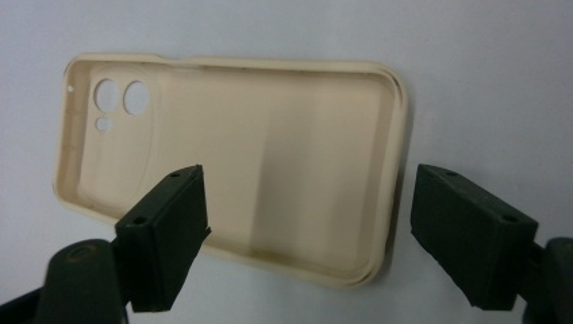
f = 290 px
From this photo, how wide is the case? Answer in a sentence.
To fit around the case, the fingers should spread 3.5 inches.

